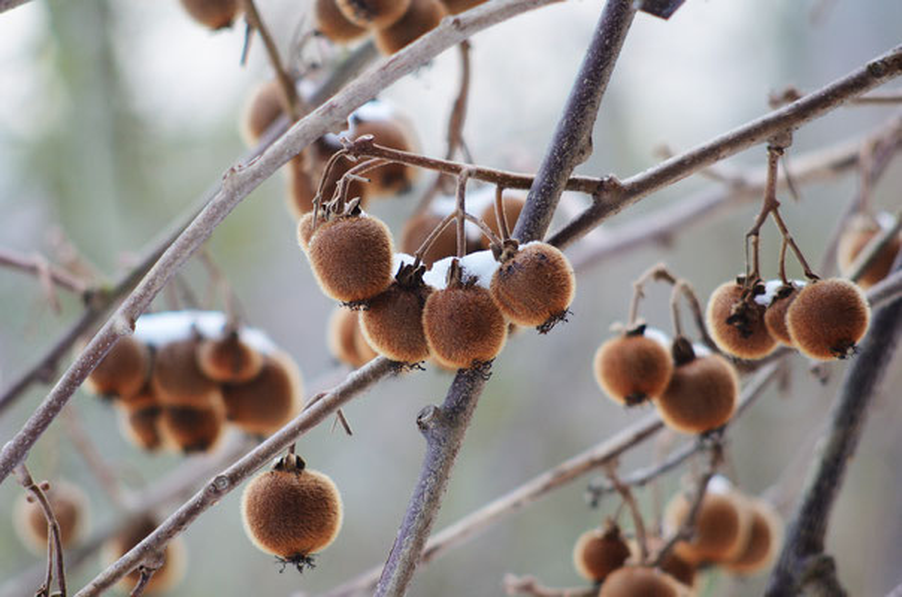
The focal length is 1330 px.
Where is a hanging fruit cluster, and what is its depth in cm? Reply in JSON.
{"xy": [197, 381], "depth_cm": 60.9}
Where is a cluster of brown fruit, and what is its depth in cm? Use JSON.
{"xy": [436, 294], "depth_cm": 39.7}
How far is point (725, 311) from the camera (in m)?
0.451
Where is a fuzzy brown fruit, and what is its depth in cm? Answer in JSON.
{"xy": [291, 511], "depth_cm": 41.8}
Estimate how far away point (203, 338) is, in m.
0.613
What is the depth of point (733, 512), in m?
0.578
